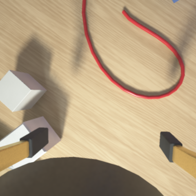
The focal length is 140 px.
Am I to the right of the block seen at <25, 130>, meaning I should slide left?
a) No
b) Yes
b)

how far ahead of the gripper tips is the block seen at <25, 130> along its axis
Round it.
1 cm.

